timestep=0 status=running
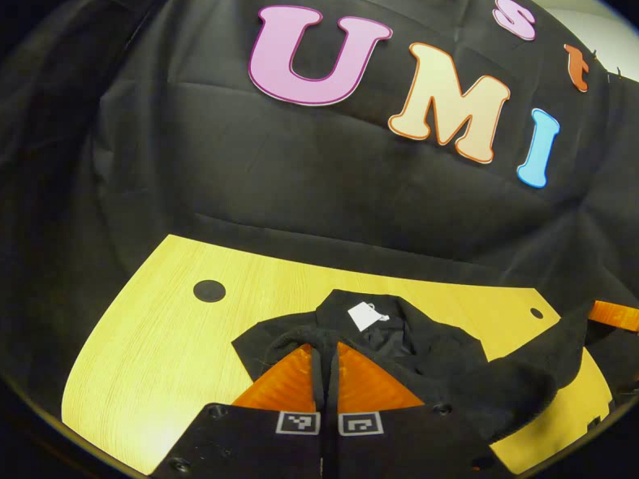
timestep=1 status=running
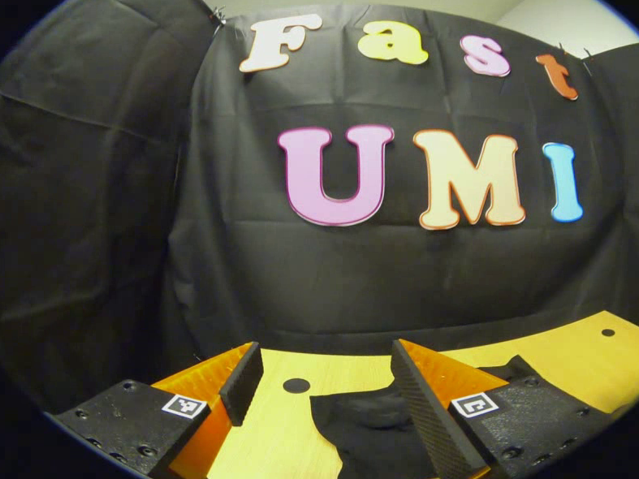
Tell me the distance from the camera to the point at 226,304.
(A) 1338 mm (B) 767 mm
(B)
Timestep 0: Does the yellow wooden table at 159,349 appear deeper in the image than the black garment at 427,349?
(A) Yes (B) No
(B)
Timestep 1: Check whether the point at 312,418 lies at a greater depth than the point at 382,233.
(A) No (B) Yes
(A)
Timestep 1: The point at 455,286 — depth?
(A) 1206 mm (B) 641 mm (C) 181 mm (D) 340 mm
(B)
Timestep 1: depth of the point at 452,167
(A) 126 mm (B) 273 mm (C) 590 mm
(C)
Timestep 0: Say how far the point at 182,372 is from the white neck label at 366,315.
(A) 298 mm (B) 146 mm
(A)
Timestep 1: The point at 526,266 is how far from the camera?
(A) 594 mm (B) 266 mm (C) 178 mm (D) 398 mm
(A)
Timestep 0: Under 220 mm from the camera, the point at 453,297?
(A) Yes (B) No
(B)
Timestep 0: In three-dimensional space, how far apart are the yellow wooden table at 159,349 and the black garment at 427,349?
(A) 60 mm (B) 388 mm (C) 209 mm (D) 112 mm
(B)
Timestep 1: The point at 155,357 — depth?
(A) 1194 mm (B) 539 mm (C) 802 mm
(B)
